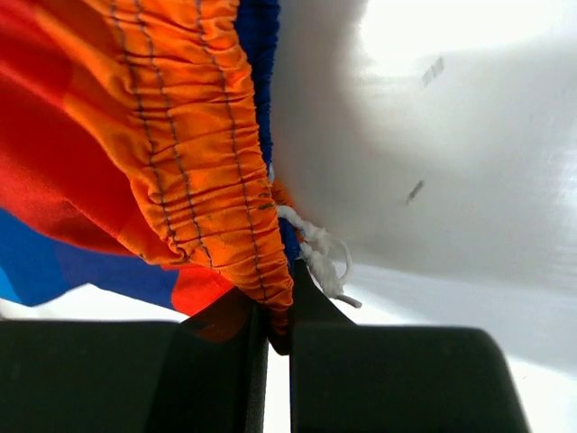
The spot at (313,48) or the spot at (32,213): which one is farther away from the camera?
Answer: the spot at (32,213)
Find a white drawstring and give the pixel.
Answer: (317,253)
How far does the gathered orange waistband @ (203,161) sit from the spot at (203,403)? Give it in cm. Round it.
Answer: 6 cm
